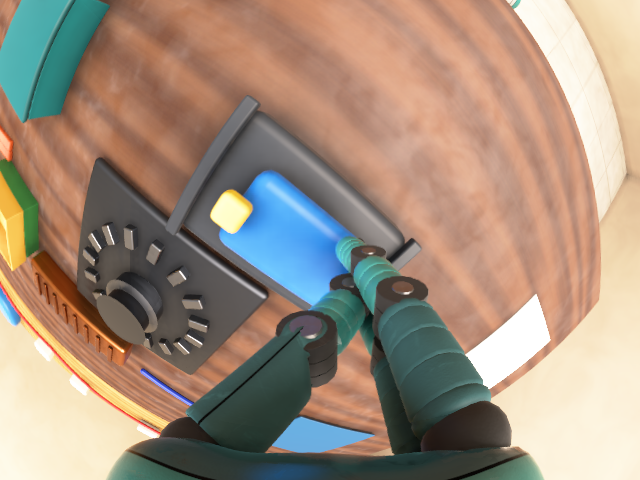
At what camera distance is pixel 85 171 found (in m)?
0.162

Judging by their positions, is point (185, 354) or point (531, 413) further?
point (531, 413)

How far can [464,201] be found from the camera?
0.181 metres

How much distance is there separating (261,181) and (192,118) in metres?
0.096

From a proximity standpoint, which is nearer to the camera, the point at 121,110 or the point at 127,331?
the point at 121,110

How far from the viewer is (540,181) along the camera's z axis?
16.8 cm

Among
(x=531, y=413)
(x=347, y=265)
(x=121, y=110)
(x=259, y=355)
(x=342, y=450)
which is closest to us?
(x=259, y=355)

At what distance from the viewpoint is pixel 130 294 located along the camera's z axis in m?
0.181

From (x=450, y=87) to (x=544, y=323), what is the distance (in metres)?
0.386

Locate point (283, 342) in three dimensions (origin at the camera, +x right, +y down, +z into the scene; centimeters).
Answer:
(-1.1, 3.0, 6.6)

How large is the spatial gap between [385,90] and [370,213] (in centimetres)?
9.0

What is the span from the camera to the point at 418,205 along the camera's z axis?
18.3cm

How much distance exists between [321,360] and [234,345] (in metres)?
0.232

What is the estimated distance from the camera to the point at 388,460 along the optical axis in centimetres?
2.6

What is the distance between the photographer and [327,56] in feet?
0.442

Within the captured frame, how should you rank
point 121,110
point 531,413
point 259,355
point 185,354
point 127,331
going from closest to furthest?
point 259,355, point 121,110, point 127,331, point 185,354, point 531,413

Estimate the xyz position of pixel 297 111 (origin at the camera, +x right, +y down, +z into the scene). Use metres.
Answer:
(-0.016, -0.090, 0.153)

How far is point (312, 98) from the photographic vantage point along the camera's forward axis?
14.9 cm

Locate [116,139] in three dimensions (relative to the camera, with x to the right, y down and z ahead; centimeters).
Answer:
(-18.5, -9.1, 15.2)

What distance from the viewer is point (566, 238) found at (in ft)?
0.642

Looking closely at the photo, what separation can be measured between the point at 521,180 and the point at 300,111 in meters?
0.208

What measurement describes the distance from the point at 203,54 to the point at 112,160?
12.9 cm

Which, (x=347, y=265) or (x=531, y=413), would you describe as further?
(x=531, y=413)
